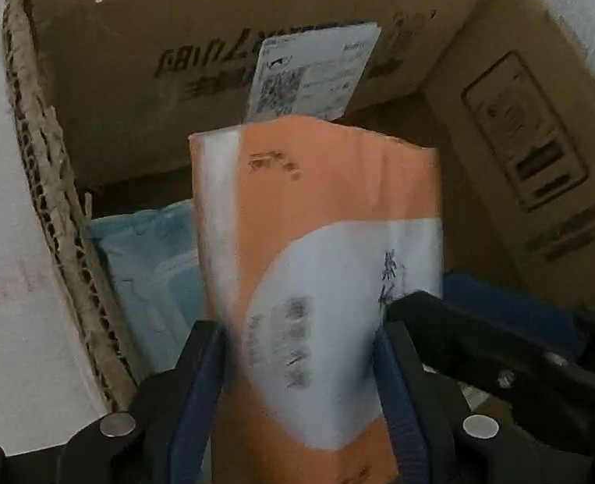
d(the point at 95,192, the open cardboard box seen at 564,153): 29.0 centimeters
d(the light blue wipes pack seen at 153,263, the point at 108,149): 6.1 centimeters
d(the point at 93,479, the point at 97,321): 4.4 centimeters
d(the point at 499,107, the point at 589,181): 8.3 centimeters
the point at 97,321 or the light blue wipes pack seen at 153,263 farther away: the light blue wipes pack seen at 153,263
